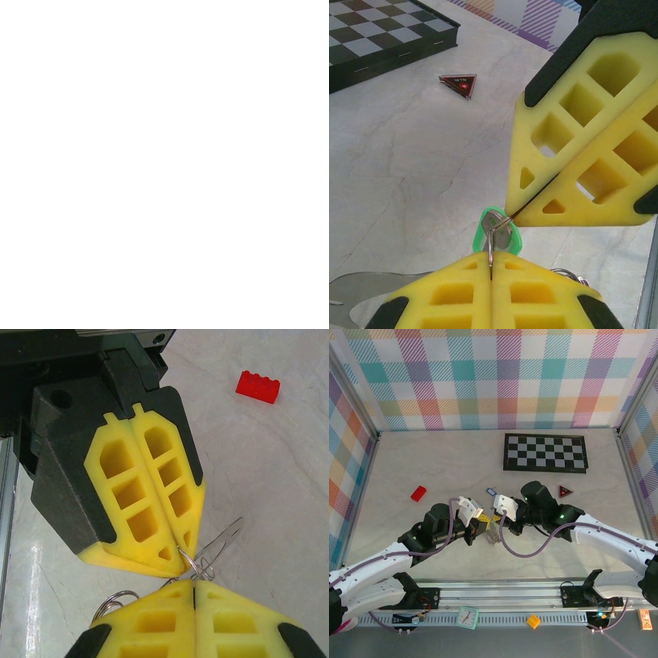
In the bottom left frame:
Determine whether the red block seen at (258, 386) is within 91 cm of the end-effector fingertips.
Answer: Yes.
